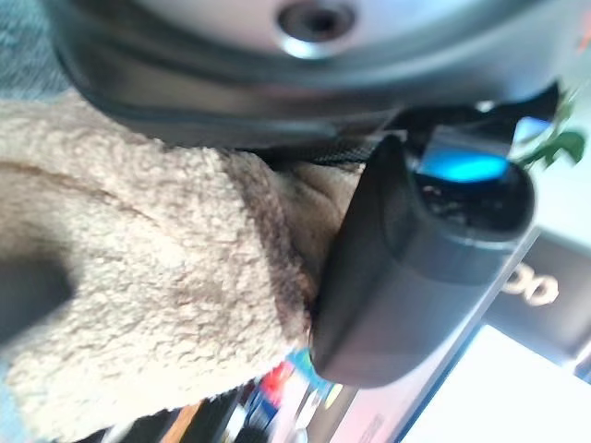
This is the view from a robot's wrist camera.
How far would I have to move to get from the point at (213, 320) to the point at (36, 281) in a straight line?
[A] 101 mm [B] 48 mm
Answer:
B
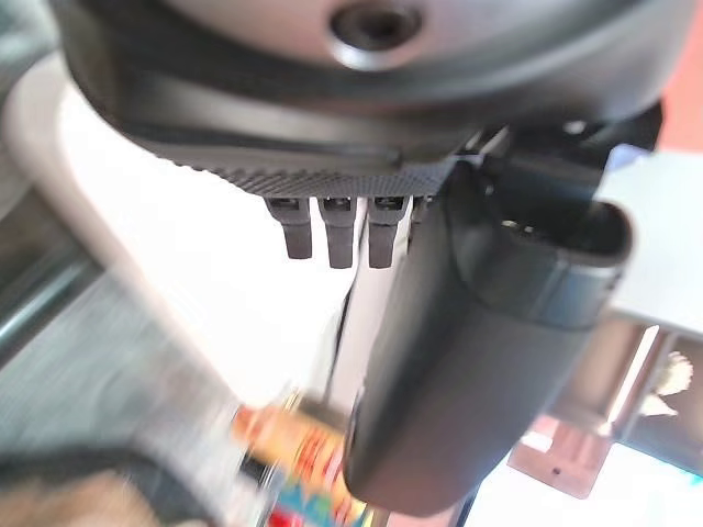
How far would I have to move to get from the point at (46, 69) to the point at (19, 79) in a straight line? No need to be exact.
Answer:
19 mm.
